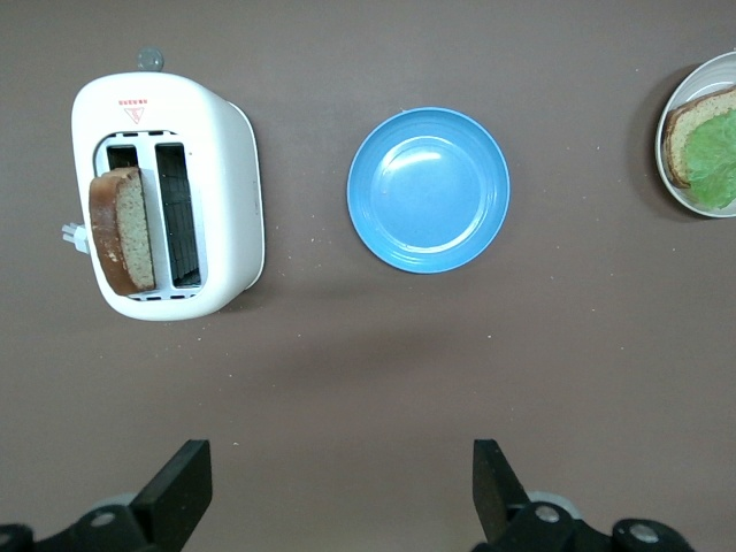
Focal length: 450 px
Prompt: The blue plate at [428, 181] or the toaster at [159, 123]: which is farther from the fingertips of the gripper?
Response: the blue plate

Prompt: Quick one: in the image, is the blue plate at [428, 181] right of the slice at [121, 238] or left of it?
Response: right

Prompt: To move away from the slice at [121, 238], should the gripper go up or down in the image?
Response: down

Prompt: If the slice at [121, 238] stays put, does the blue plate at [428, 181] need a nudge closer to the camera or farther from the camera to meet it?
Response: closer

